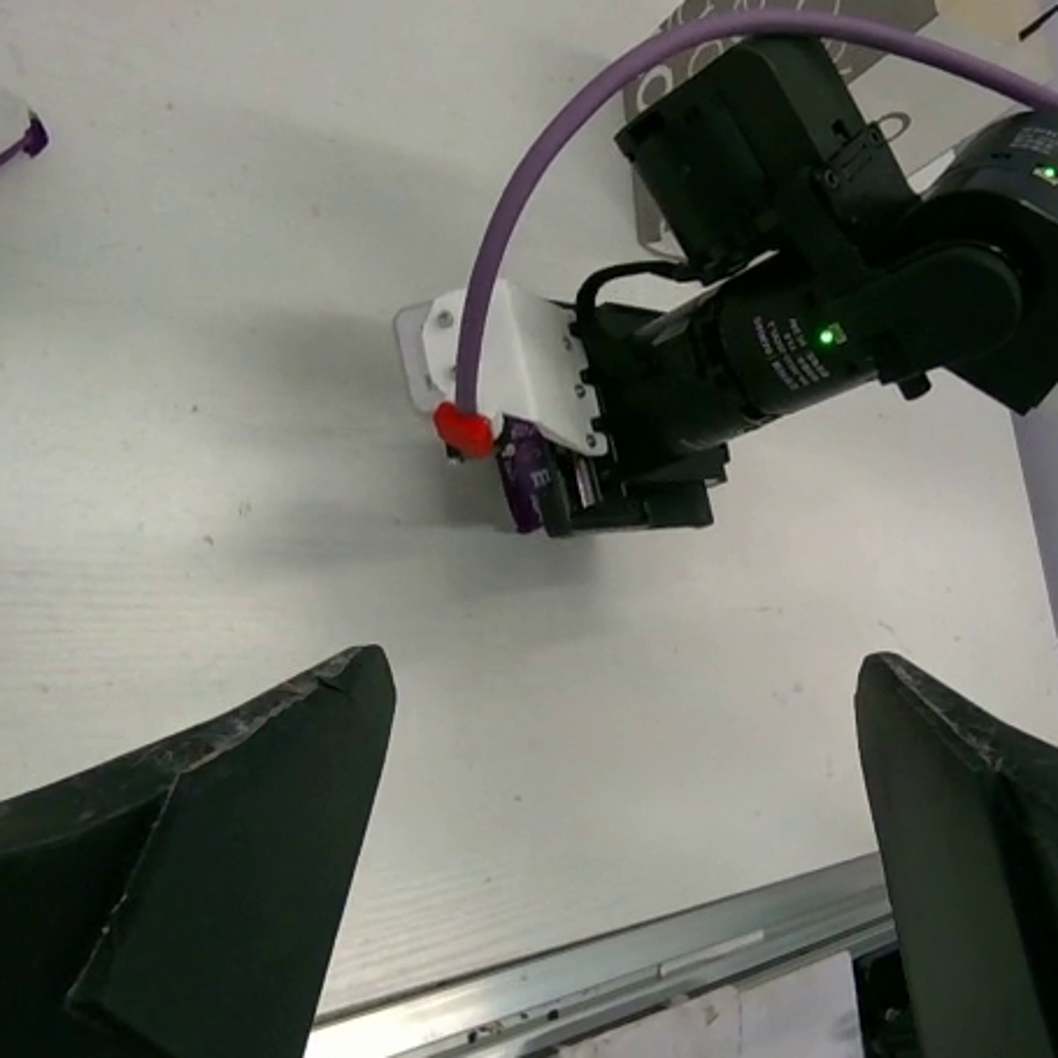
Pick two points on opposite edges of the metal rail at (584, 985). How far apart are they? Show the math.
Actual size ≈ 4.4 cm
Endpoints: (573, 945), (598, 1032)
Size in the image = sqrt((598 - 573)^2 + (1032 - 945)^2) = 91 px
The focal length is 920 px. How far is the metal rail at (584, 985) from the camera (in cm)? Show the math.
Distance = focal length * actual size / size in the image = 920 * 4.4 / 91 = 44.5 cm
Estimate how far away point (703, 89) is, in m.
0.284
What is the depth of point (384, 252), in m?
0.442
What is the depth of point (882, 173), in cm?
29.5
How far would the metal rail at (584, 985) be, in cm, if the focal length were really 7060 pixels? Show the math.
Distance = focal length * actual size / size in the image = 7060 * 4.4 / 91 = 341.4 cm
